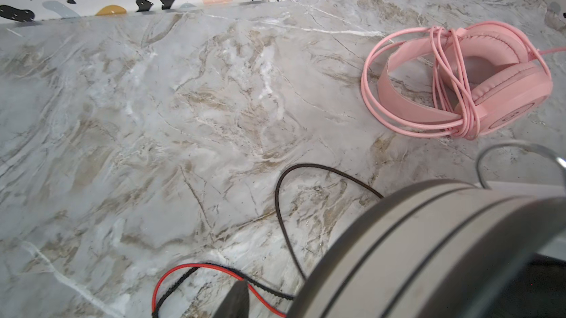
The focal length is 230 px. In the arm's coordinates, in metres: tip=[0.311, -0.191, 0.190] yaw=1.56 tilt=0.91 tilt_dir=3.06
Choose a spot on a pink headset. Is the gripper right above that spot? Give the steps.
Pink headset: pixel (512, 82)
Where the gripper would land: (277, 287)
Gap right in the image ≈ 0.271 m
Gap up in the image ≈ 0.205 m
Image right, in the arm's axes = (cos(yaw), sin(yaw)) = (cos(1.56), sin(1.56)) = (0.011, 1.000)
Image up, in the arm's axes = (-sin(yaw), cos(yaw)) = (-1.000, 0.011)
Move = gap right × image right + gap up × image up = 0.271 × (0.011, 1.000) + 0.205 × (-1.000, 0.011) = (-0.202, 0.273) m
Target = tip + move = (0.311, -0.191) + (-0.202, 0.273) = (0.109, 0.082) m
Length of the move = √((-0.202)² + 0.273²) = 0.340 m
Lined up (within 0.02 m)? 0.340 ≥ 0.02, so no
